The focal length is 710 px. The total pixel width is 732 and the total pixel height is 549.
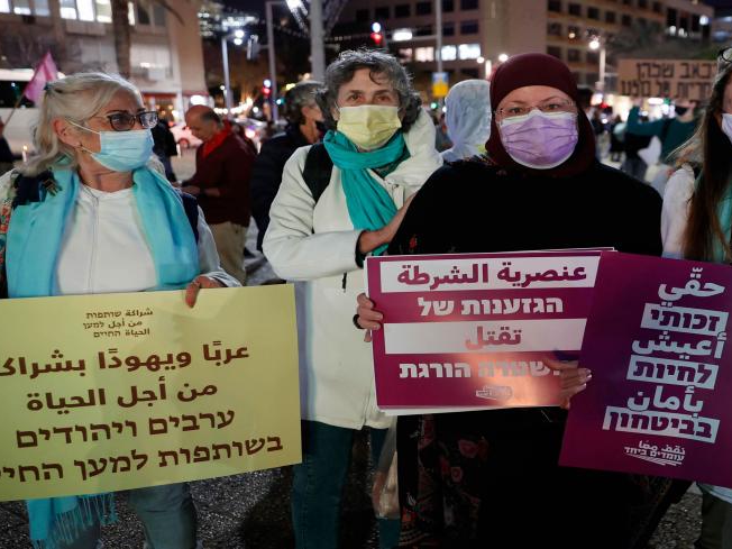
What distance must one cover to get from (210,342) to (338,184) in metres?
0.68

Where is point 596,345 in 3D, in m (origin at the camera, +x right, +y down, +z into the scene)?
(0.59, 0.18, 1.81)

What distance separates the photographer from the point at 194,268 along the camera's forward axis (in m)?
2.50

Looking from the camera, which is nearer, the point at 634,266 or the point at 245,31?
the point at 634,266

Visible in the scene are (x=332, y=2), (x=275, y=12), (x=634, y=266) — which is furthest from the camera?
(x=275, y=12)

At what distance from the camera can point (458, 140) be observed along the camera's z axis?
446 cm

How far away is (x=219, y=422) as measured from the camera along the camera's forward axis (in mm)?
2354

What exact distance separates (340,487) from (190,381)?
688mm

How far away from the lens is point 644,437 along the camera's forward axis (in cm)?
186

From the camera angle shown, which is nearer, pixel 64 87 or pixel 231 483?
pixel 64 87

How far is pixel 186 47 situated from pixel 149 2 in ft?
16.4

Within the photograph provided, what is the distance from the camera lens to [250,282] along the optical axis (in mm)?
7980

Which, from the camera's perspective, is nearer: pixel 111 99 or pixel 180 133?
pixel 111 99

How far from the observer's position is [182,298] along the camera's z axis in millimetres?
2242

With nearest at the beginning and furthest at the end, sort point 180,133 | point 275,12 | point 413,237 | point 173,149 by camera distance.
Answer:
1. point 413,237
2. point 173,149
3. point 180,133
4. point 275,12

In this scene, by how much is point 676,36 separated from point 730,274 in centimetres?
4716

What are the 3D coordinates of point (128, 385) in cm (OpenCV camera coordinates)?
(-74, 35, 229)

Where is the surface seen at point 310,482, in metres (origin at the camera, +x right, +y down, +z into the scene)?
(-0.20, 0.74, 2.56)

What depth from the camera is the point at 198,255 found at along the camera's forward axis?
2571mm

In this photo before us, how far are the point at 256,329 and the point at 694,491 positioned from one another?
250cm

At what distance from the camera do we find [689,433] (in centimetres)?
183

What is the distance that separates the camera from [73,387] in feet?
7.49

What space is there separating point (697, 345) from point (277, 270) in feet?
4.29
